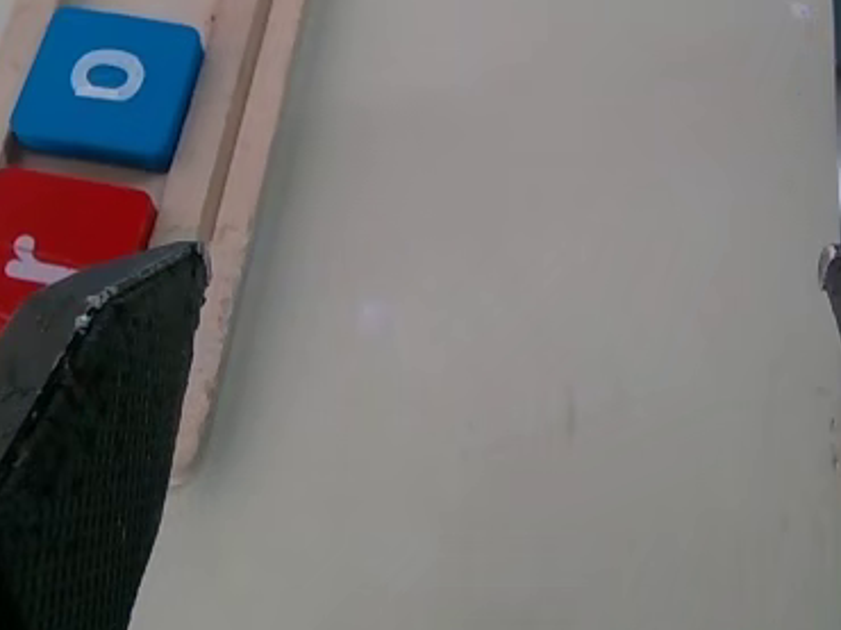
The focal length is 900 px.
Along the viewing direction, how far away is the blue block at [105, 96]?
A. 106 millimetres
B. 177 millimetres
B

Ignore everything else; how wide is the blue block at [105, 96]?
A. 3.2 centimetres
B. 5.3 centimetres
A

